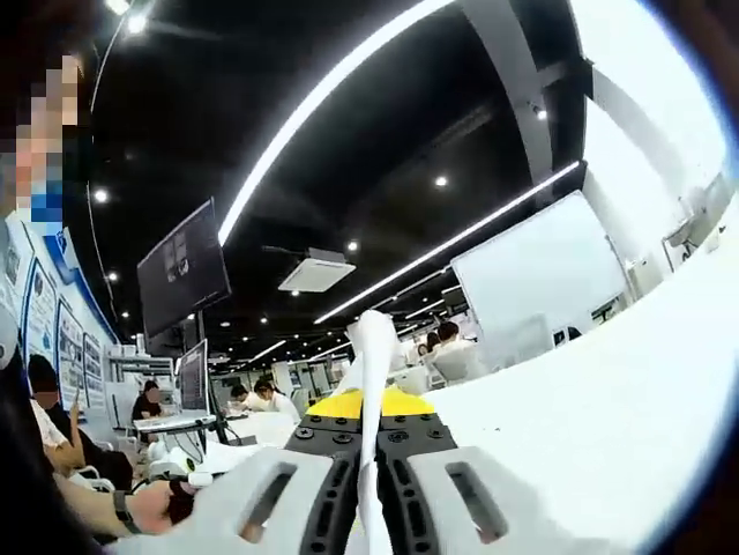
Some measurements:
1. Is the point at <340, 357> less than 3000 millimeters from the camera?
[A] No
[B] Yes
A
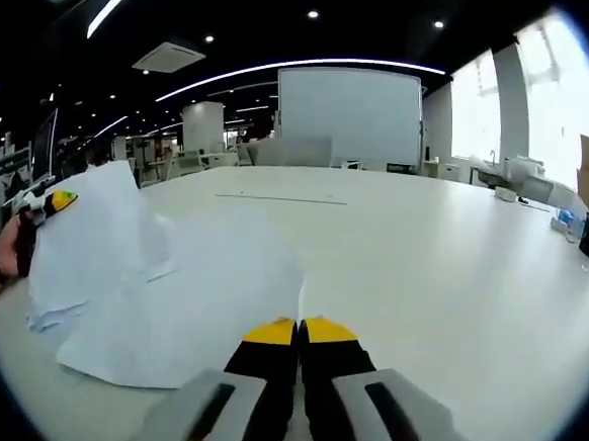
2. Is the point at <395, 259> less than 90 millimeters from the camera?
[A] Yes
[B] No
B
